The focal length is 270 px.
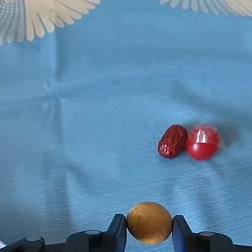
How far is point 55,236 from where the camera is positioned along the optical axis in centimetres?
21.0

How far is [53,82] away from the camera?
29.3 cm

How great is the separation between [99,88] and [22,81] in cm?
9.3

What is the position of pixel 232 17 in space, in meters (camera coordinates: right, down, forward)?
(0.152, -0.165, 0.358)

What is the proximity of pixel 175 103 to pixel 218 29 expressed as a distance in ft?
0.490

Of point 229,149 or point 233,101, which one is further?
point 233,101

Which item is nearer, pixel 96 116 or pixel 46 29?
pixel 96 116

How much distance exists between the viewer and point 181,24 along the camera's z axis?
0.345m

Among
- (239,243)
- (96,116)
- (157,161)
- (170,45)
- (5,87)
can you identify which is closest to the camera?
(239,243)

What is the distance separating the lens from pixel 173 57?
1.021 ft

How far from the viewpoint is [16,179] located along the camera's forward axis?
0.237 meters

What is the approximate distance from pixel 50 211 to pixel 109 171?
6.4cm

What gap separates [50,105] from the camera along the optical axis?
0.279 metres

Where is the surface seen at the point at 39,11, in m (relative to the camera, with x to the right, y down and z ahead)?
(-0.129, -0.171, 0.363)

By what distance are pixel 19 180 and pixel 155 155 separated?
12.9cm

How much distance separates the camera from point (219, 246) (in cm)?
8.6

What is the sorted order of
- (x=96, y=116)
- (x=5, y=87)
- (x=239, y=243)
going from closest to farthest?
(x=239, y=243), (x=96, y=116), (x=5, y=87)

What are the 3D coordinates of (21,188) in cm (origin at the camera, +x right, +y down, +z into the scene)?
(-9.8, 5.5, 23.3)

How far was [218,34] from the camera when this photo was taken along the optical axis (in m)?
0.336

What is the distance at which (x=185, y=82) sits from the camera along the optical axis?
0.290 m

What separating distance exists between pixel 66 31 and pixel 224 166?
255 mm

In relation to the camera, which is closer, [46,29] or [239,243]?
[239,243]

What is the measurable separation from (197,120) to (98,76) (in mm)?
117
